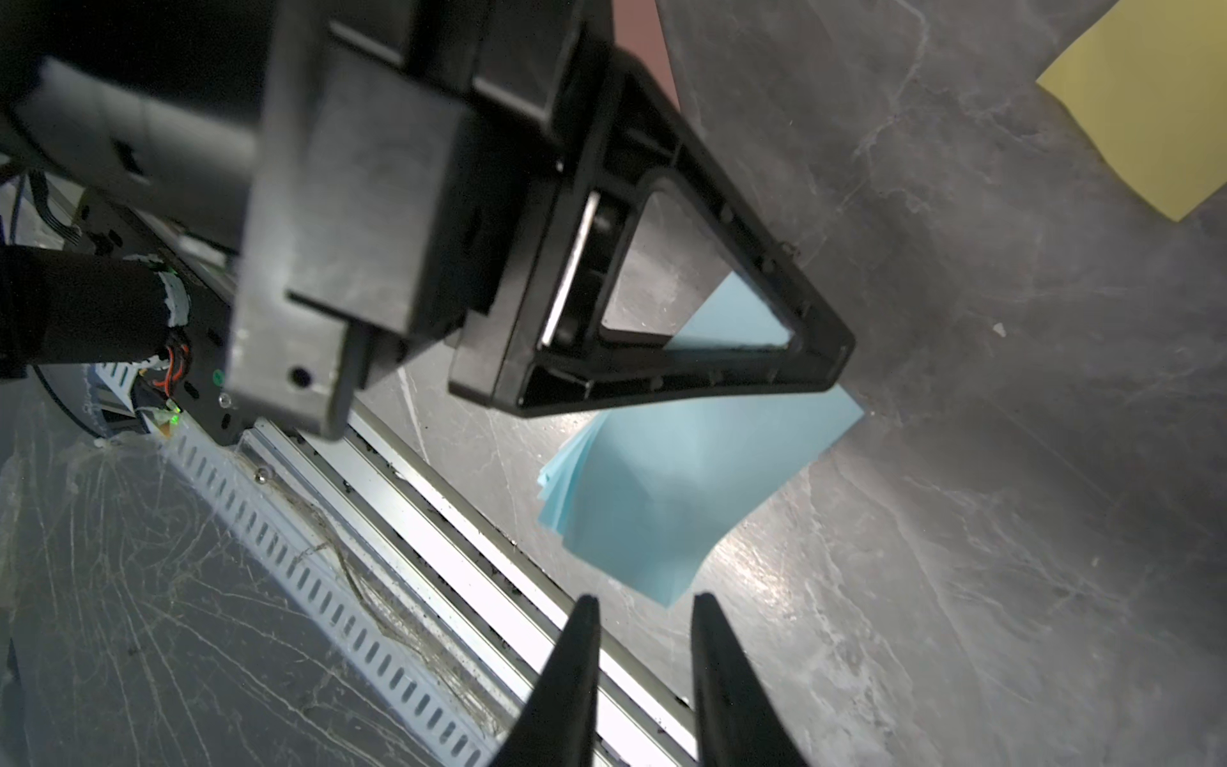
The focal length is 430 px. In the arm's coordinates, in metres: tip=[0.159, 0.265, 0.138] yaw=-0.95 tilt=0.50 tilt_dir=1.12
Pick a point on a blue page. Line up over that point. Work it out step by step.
Blue page: pixel (739, 438)
Spot straight below the gripper: (695, 475)
Offset right in the image ~ 0.023 m
Offset up in the image ~ 0.035 m
Image right, in the arm's axes = (cos(yaw), sin(yaw)) = (cos(-0.95), sin(-0.95)) = (0.582, -0.813)
Image up, in the arm's axes = (-sin(yaw), cos(yaw)) = (0.813, 0.582)
Move = offset right * image right + offset up * image up = 0.023 * (0.582, -0.813) + 0.035 * (0.813, 0.582) = (0.042, 0.002) m
Target = tip + move = (0.159, 0.265) + (0.042, 0.002) = (0.201, 0.267) m
Distance to move = sqrt(0.042**2 + 0.002**2) = 0.042 m
Already lined up (within 0.02 m)? 0.042 >= 0.02, so no
